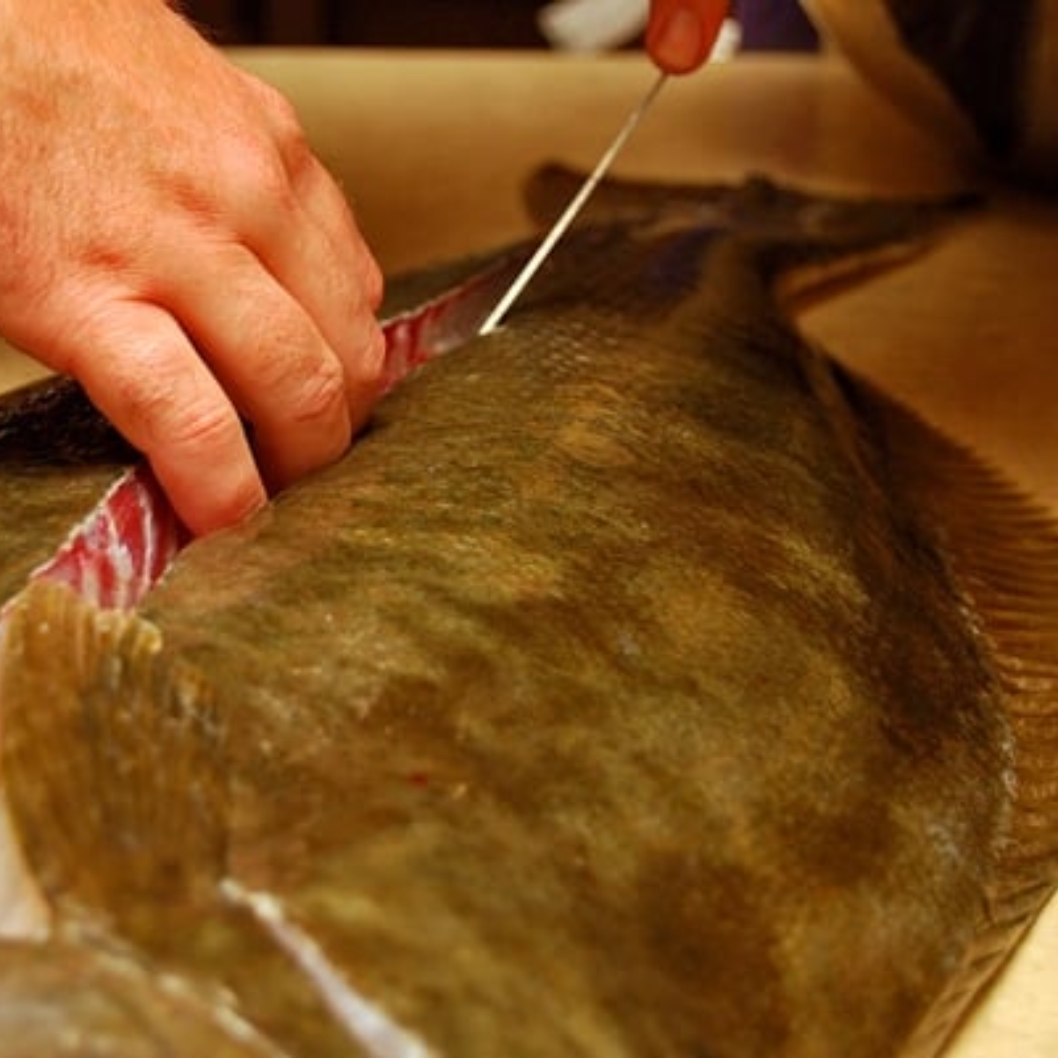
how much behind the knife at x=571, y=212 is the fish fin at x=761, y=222 20.1 centimetres
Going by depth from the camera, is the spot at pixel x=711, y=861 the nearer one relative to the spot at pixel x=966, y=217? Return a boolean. true
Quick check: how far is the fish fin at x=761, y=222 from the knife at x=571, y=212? 22.1 centimetres
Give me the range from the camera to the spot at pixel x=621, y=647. 78.0 centimetres
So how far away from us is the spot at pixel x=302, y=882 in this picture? 68.6 centimetres
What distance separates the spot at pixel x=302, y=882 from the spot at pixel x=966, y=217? 71.1 centimetres
